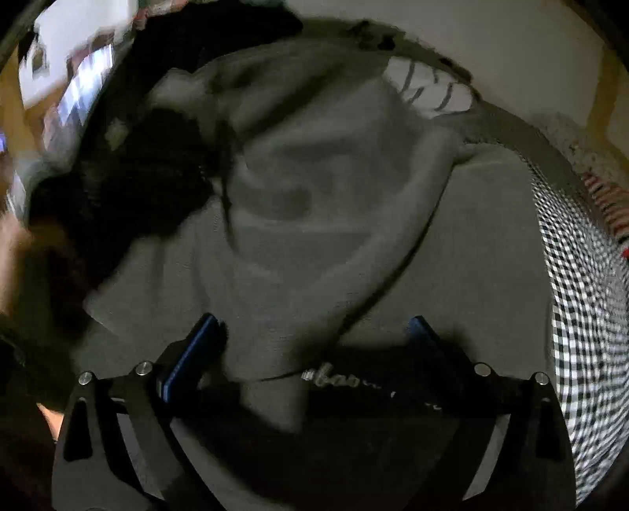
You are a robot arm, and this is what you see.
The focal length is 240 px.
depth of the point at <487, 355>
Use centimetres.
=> 10.5 cm
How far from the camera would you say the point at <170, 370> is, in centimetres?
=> 6.6 cm
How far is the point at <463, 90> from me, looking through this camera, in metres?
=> 0.306 m
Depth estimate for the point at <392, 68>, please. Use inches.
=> 13.5 in
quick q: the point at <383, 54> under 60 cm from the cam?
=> yep
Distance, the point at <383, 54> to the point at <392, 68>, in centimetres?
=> 6.8 cm
